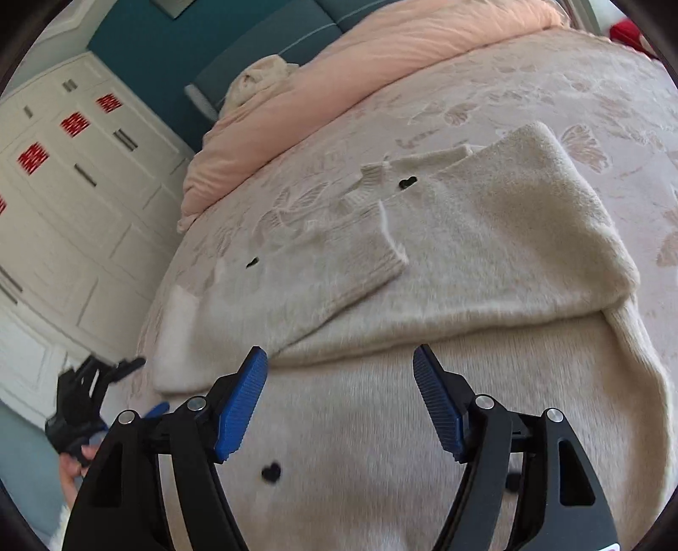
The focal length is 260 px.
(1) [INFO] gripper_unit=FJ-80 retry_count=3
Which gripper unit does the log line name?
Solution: FJ-80
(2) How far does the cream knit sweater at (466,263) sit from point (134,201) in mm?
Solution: 1679mm
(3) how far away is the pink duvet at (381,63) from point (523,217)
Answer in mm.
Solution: 665mm
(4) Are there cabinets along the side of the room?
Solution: Yes, there are.
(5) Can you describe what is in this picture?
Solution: A cream knit garment with small dark hearts lies partly folded on a bed, with black gripper jaws with blue pads in front of it and white cabinets in the background.
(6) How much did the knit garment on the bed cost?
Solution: The photo can't tell me that.
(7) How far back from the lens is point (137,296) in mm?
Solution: 1043mm
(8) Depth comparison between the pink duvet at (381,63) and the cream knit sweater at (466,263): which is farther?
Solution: The pink duvet
